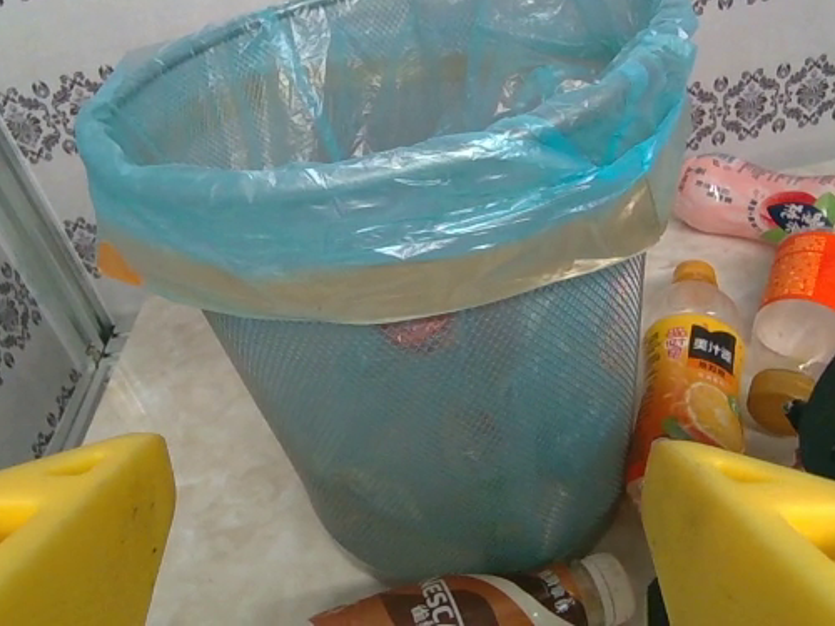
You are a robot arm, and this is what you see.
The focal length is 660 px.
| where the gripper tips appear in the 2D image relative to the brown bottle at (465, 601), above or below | above |
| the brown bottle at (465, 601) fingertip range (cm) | 26 |
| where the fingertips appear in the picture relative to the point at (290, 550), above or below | above |
